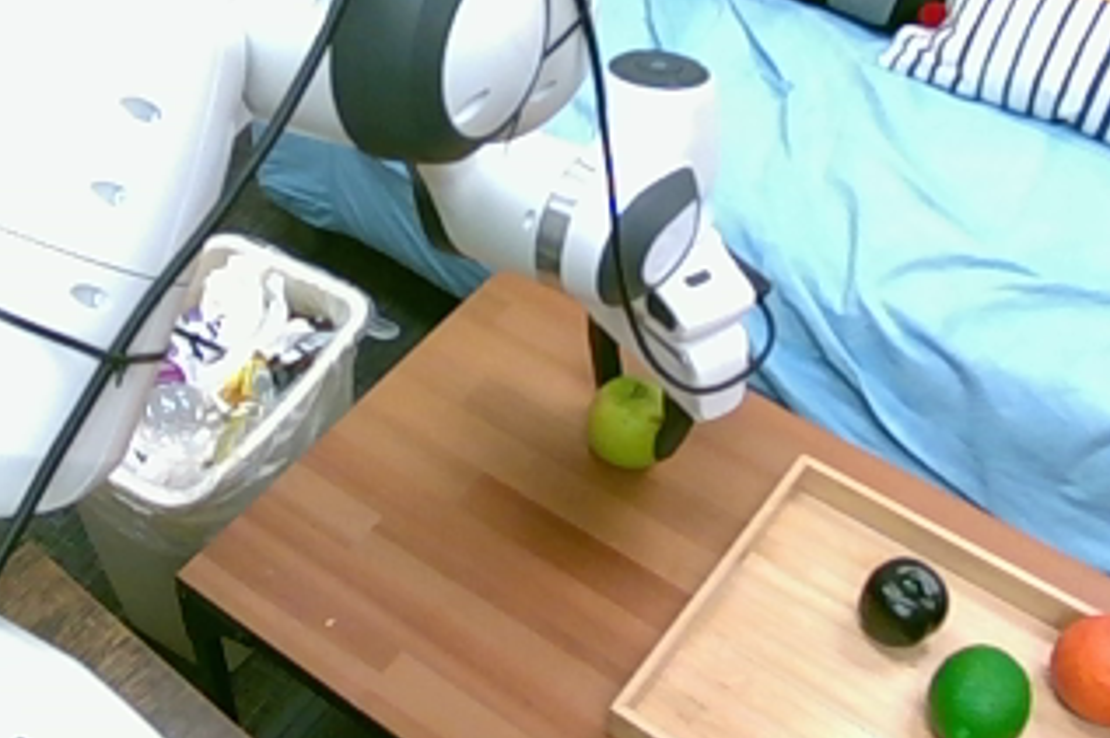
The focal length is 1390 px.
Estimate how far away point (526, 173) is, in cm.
89.4
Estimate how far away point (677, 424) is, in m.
1.068
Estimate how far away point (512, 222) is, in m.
0.895
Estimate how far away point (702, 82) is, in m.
0.901
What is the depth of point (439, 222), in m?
0.923
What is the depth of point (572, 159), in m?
0.894
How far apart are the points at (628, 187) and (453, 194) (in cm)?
11.3
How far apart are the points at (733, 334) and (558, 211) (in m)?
0.186
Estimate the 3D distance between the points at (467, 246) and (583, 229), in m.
0.089
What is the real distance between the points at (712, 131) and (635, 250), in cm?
12.1
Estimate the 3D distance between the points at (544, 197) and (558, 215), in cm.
1.6
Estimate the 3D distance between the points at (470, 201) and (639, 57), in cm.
14.9
